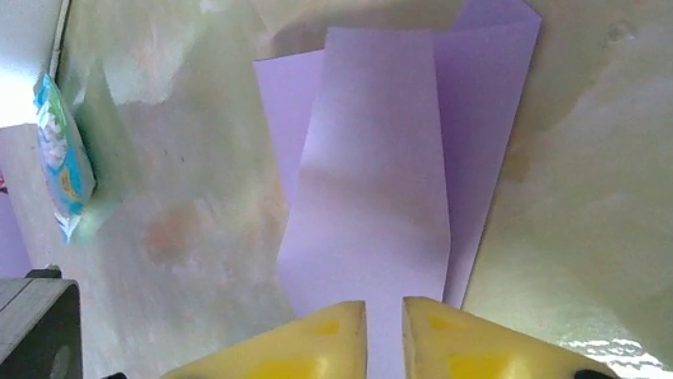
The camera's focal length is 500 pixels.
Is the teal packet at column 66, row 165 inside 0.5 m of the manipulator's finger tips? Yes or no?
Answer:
yes
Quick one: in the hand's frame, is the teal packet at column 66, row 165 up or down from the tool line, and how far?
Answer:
down: 0.070 m
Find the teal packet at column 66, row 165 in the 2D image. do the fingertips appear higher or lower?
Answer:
lower
